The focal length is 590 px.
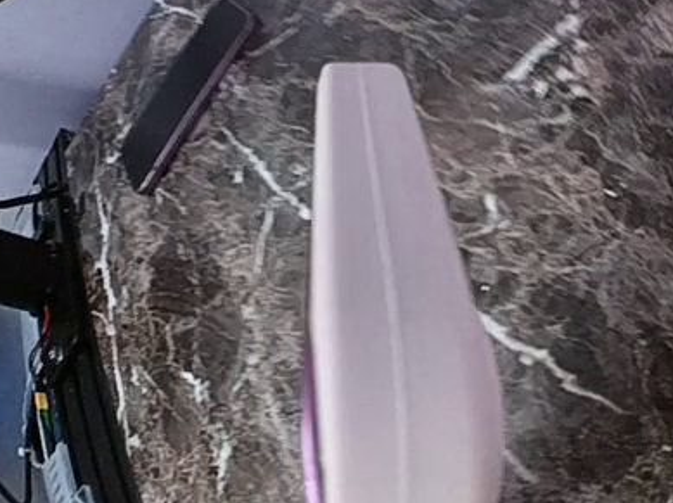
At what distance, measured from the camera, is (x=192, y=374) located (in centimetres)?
31.0

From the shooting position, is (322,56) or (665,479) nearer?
(665,479)

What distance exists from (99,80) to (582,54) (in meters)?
0.537

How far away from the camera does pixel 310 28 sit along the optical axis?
323mm

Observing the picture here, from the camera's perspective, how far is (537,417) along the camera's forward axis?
6.95 inches

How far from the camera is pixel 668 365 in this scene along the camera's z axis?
152 mm

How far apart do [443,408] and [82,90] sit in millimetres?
647

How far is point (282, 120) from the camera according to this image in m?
0.314

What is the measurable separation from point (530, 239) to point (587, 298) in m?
0.030

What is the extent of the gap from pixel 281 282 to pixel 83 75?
0.436 m

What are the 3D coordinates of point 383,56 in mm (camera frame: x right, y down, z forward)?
(22, -93, 273)

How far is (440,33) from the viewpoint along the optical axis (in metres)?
0.252

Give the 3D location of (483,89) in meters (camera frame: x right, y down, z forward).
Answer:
(0.058, -0.065, 0.226)

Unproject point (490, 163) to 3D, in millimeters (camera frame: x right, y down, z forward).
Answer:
(57, -33, 215)

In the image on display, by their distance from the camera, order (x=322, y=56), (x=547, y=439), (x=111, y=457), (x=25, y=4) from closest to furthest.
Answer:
1. (x=547, y=439)
2. (x=322, y=56)
3. (x=111, y=457)
4. (x=25, y=4)

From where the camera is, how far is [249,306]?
0.290m

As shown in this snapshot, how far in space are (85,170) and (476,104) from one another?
0.408 meters

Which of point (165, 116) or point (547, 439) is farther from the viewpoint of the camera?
point (165, 116)

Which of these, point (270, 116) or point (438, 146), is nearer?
point (438, 146)

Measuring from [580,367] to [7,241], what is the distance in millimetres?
440

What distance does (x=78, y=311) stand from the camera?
430mm

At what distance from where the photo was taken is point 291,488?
0.789 feet

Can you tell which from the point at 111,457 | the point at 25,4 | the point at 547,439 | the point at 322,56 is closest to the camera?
the point at 547,439
